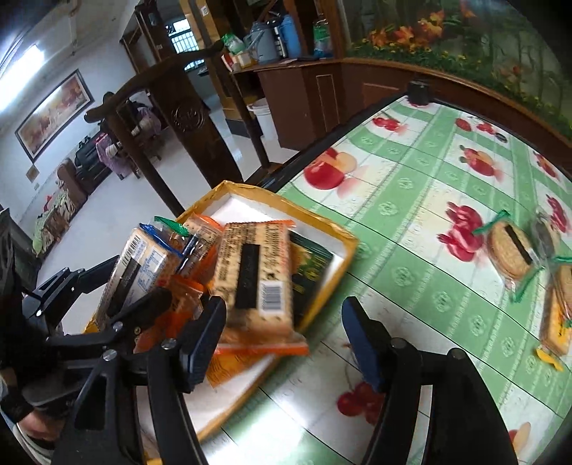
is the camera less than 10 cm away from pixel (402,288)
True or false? false
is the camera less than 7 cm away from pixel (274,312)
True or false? false
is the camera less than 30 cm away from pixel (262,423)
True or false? true
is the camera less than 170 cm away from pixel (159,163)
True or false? false
